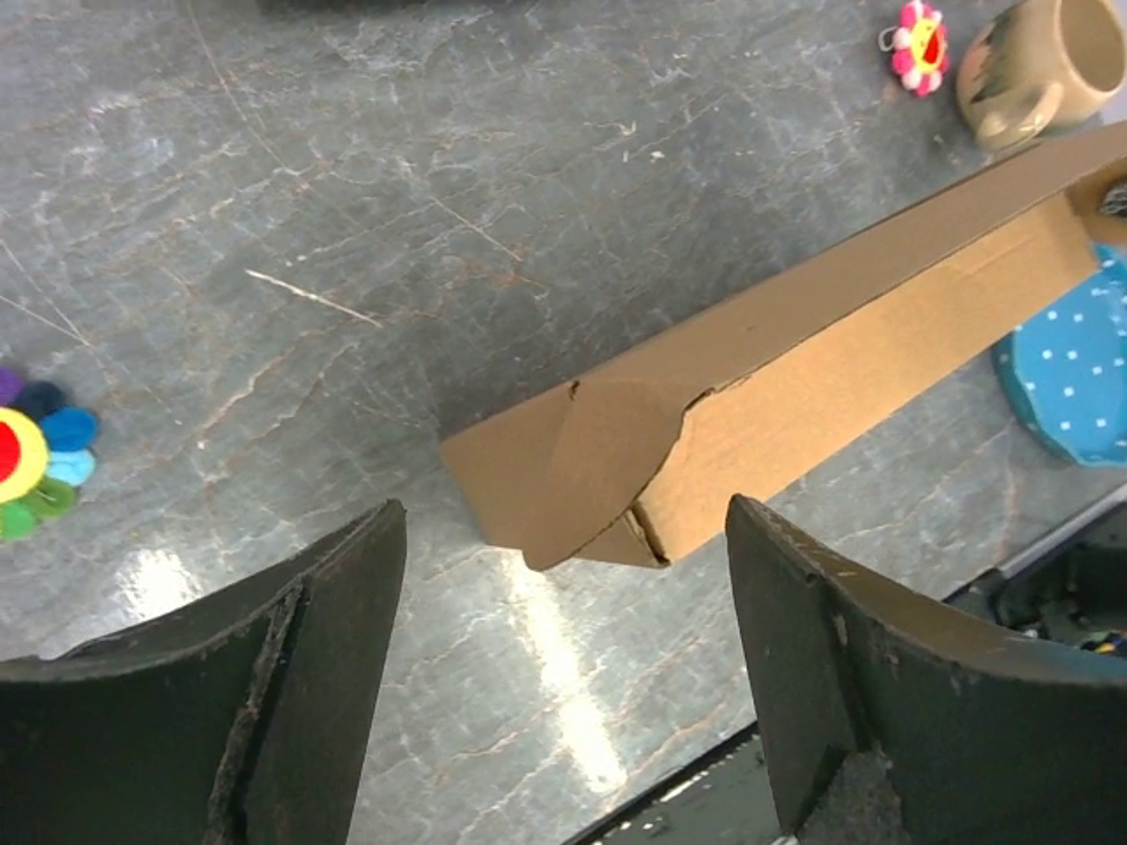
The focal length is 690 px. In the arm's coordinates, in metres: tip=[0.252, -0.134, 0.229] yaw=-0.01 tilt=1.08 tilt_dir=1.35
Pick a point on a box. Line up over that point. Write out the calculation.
Box: pixel (620, 467)
Spot straight below the gripper: (411, 528)
Gap right in the image: about 0.020 m
Gap up in the image: about 0.011 m
Image right, in the arm's axes = (cos(yaw), sin(yaw)) = (cos(-0.01), sin(-0.01)) = (1.000, -0.010)
Image up, in the arm's axes = (-sin(yaw), cos(yaw)) = (0.010, 1.000)
Move = gap right * image right + gap up * image up = 0.020 * (1.000, -0.010) + 0.011 * (0.010, 1.000) = (0.020, 0.011) m
Goal = tip + move = (0.252, -0.134) + (0.020, 0.011) = (0.272, -0.123) m
Length of the move = sqrt(0.020^2 + 0.011^2) = 0.023 m
Lined up before the move (within 0.02 m)? 0.023 >= 0.02, so no
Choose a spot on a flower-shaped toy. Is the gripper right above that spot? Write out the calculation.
Flower-shaped toy: pixel (44, 432)
Spot straight below the gripper: (411, 528)
Gap right in the image: about -0.156 m
Gap up in the image: about 0.038 m
Image right, in the arm's axes = (cos(yaw), sin(yaw)) = (cos(-0.01), sin(-0.01)) = (1.000, -0.010)
Image up, in the arm's axes = (-sin(yaw), cos(yaw)) = (0.010, 1.000)
Move = gap right * image right + gap up * image up = -0.156 * (1.000, -0.010) + 0.038 * (0.010, 1.000) = (-0.156, 0.040) m
Goal = tip + move = (0.252, -0.134) + (-0.156, 0.040) = (0.096, -0.094) m
Length of the move = sqrt((-0.156)^2 + 0.040^2) = 0.161 m
Lined up (within 0.02 m)? 0.161 >= 0.02, so no
